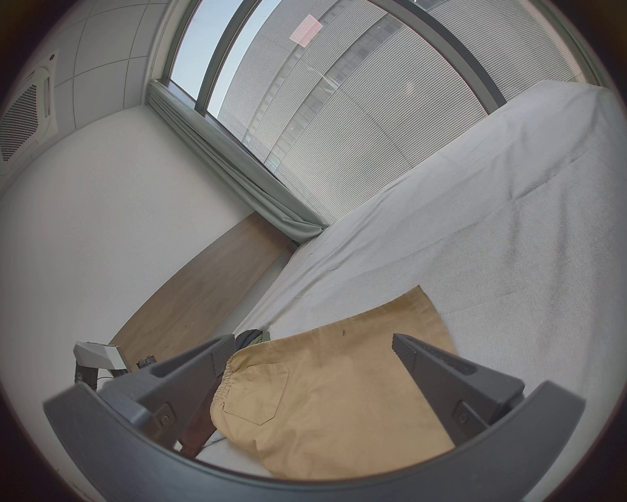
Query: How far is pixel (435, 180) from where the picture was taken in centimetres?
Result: around 42.7 centimeters
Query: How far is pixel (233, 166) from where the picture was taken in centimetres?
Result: around 111.2 centimeters
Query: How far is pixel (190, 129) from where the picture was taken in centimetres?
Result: around 102.1 centimeters
